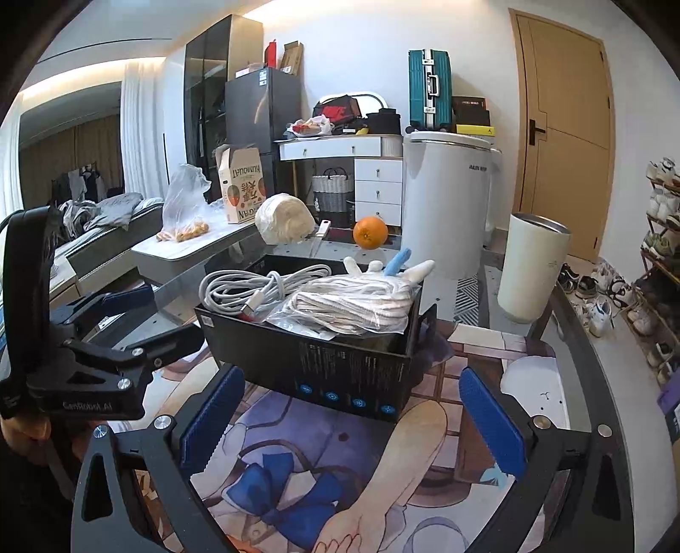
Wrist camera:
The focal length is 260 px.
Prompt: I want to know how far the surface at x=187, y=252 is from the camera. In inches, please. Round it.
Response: About 31 inches.

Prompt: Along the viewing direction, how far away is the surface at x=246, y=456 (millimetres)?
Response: Maybe 154 millimetres.

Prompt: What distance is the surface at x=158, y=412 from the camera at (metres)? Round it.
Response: It's about 0.17 metres away.

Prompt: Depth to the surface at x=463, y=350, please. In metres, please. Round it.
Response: 0.25 metres or so.

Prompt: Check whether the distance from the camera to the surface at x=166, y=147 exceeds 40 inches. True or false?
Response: true

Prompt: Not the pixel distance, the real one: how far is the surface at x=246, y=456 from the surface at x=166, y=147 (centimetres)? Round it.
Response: Close to 356 centimetres.

